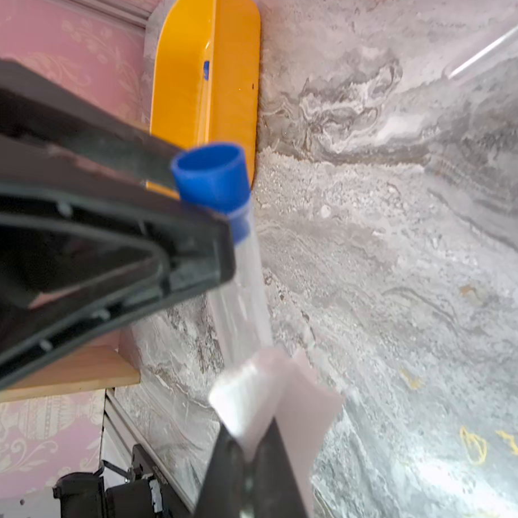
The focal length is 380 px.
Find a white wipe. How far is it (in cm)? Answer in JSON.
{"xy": [270, 388], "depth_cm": 8.5}
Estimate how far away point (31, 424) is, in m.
0.709
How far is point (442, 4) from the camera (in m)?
0.238
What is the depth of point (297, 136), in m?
0.344
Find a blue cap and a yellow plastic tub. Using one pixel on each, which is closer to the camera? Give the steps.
Blue cap: pixel (210, 169), depth ~ 8.3 cm
Yellow plastic tub: pixel (187, 87), depth ~ 51.0 cm
Comparison: 8.3 < 51.0
Closer to the camera: blue cap
